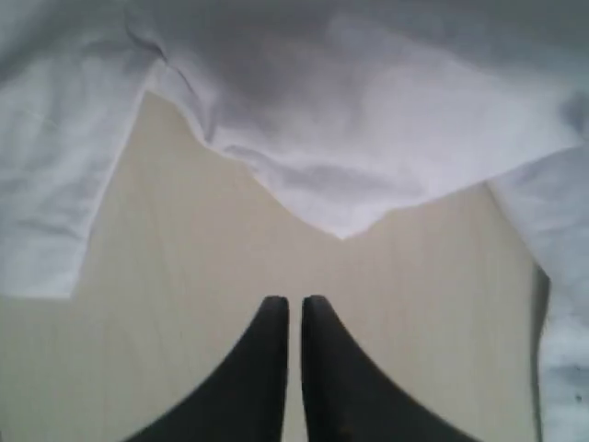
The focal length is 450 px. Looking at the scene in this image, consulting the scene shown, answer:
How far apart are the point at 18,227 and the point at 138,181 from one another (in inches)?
2.06

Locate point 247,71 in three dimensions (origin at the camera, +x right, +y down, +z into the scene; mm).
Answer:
(-19, -54, 186)

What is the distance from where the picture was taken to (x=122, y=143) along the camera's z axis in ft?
0.614

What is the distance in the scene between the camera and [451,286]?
0.188 metres

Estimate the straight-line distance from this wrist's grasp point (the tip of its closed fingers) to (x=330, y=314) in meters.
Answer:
0.019

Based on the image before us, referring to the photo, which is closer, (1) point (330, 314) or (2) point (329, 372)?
(2) point (329, 372)

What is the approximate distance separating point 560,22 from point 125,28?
174mm

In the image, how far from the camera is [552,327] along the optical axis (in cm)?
18.3

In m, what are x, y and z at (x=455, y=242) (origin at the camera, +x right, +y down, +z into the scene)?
(0.067, 0.016, 0.188)

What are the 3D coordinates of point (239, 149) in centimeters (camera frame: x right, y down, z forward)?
(-2.2, -2.2, 18.9)

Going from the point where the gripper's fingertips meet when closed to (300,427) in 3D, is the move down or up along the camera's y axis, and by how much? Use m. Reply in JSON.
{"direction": "down", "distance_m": 0.059}

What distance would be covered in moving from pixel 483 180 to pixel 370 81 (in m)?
0.061

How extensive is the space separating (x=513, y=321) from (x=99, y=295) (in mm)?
170

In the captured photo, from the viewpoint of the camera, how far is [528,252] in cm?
18.7

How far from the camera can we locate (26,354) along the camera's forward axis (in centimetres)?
18.9

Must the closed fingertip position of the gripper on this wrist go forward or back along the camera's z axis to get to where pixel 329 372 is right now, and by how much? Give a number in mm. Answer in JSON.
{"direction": "back", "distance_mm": 40}

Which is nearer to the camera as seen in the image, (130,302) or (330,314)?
(330,314)

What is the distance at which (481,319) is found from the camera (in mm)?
187

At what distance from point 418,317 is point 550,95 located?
0.102 metres

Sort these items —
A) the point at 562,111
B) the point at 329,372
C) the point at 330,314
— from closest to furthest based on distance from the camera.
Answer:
1. the point at 329,372
2. the point at 330,314
3. the point at 562,111

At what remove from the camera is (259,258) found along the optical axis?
0.621 ft

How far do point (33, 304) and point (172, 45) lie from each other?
0.395ft

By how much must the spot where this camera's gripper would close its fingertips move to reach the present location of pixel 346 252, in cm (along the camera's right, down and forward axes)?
(2.1, -1.3, 6.9)

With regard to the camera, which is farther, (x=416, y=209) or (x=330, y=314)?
(x=416, y=209)

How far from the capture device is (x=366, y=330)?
18.9cm

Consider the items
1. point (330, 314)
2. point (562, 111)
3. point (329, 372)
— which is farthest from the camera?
point (562, 111)

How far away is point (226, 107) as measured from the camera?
18.7 cm
